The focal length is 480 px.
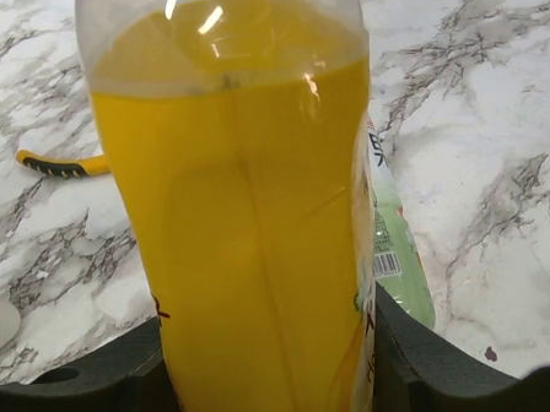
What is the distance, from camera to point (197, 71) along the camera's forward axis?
0.063 meters

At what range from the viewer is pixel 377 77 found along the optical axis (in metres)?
0.422

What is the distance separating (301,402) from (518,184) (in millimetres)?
337

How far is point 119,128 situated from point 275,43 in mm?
24

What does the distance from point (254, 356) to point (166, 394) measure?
0.061 feet

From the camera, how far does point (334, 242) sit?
0.231 feet

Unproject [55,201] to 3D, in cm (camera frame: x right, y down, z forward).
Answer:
(-17.2, -0.3, 39.2)

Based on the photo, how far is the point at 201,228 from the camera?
68 mm

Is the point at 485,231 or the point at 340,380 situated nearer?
the point at 340,380

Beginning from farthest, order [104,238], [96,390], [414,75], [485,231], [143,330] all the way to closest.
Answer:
[414,75] → [104,238] → [485,231] → [143,330] → [96,390]

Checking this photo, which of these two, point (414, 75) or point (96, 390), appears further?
point (414, 75)

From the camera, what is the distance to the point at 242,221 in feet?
0.221

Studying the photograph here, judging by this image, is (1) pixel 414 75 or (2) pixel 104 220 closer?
(2) pixel 104 220

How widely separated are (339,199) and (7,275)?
0.365 meters

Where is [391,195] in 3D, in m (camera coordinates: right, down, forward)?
(0.070, -0.006, 0.288)

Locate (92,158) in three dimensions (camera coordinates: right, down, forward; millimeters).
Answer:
(-143, -37, 392)

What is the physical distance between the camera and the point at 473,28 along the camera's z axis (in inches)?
17.31

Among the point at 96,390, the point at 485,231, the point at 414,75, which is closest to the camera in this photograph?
the point at 96,390

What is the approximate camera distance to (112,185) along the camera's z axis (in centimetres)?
39.4

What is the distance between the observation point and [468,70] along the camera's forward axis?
0.417 metres

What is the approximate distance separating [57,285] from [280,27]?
13.52 inches

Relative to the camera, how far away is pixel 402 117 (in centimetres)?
40.0

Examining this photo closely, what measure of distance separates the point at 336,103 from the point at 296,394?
4.8cm
